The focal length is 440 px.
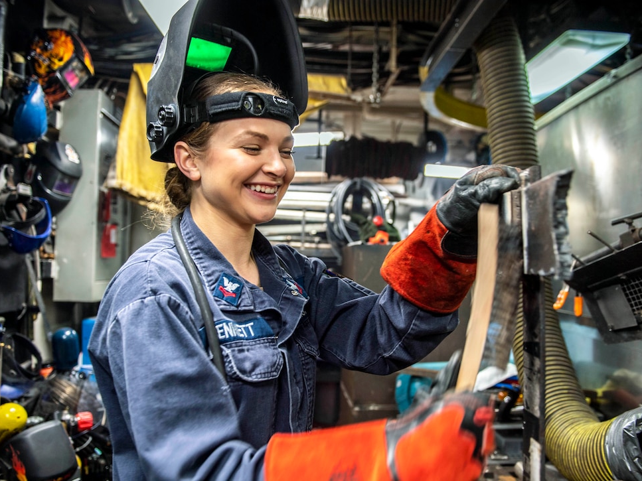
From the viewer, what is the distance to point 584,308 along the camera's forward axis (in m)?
2.67

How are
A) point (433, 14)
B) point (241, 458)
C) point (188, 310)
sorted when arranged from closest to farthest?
1. point (241, 458)
2. point (188, 310)
3. point (433, 14)

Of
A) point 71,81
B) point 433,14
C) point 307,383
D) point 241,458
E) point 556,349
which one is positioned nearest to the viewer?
point 241,458

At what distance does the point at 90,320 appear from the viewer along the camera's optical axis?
441 cm

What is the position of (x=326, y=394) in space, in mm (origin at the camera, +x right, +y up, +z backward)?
(58, -1607, -4626)

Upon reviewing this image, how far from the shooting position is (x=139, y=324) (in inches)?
35.2

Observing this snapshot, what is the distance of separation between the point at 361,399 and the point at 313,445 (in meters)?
2.99

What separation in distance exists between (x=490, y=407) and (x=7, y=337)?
3.59 m

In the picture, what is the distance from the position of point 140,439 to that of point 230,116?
78cm

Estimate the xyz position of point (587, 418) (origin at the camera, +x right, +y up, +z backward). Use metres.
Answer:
(1.16, -0.78, -1.90)

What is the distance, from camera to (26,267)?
3735mm

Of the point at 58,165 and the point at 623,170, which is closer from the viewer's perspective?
the point at 623,170

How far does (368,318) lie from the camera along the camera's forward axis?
1.36 meters

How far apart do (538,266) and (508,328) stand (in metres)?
0.15

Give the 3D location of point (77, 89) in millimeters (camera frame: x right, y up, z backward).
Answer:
(-2380, 1474, -4428)

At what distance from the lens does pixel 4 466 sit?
2259 millimetres

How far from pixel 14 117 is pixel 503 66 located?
3.16 m

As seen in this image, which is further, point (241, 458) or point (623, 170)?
point (623, 170)

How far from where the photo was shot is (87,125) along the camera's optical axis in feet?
14.4

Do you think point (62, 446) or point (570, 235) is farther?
point (570, 235)

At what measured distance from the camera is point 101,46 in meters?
4.32

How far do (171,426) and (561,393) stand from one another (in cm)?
191

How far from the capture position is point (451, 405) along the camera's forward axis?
2.44 feet
